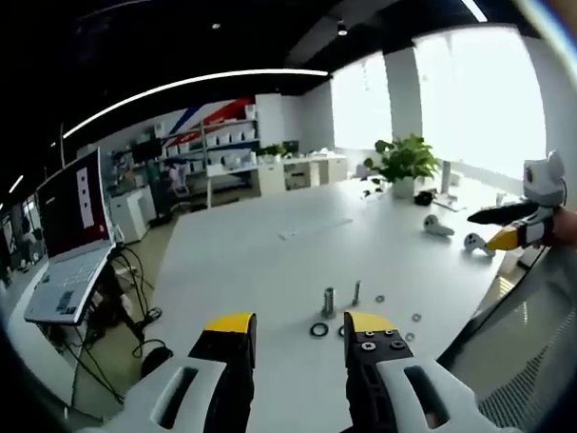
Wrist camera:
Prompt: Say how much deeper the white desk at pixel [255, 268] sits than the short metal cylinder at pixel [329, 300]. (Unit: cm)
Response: 20.7

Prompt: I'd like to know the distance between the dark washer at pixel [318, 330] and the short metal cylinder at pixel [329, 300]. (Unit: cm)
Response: 6.3

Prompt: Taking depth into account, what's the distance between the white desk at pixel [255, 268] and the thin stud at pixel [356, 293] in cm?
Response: 29.0

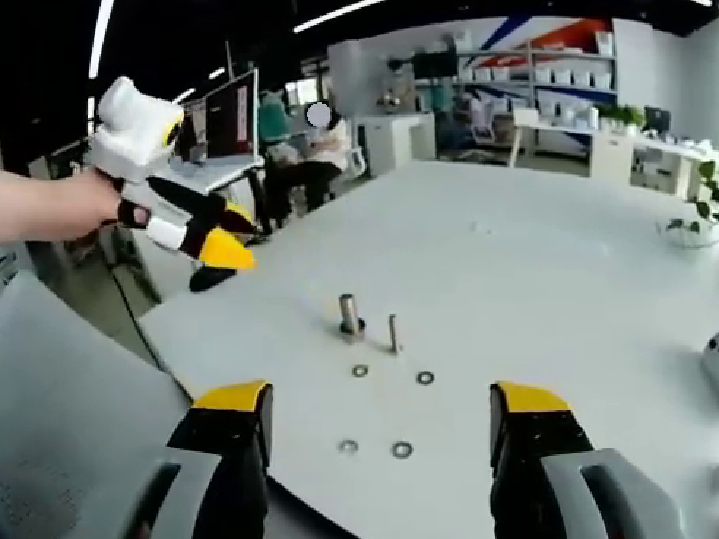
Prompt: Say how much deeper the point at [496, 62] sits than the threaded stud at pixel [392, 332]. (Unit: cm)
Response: 370.5

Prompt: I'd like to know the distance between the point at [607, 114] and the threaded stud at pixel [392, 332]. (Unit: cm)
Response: 350.5

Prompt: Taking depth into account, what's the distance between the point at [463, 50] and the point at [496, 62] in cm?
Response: 62.0

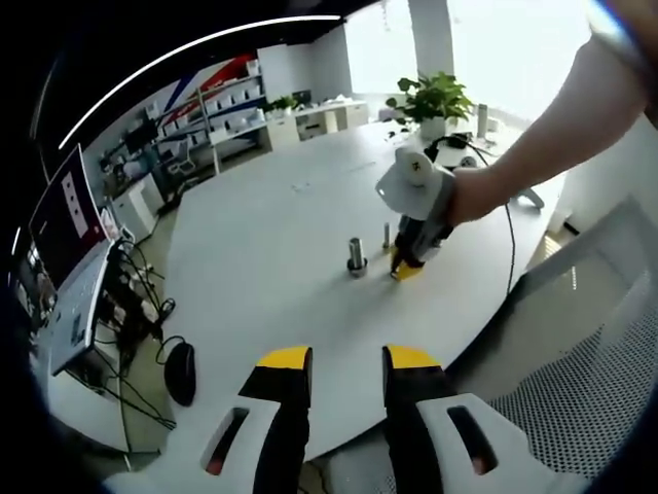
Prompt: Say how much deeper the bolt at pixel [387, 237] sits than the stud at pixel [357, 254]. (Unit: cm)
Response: 5.6

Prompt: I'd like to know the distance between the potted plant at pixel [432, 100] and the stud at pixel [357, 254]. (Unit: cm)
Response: 87.1

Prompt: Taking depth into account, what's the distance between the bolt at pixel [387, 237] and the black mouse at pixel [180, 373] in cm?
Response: 43.0

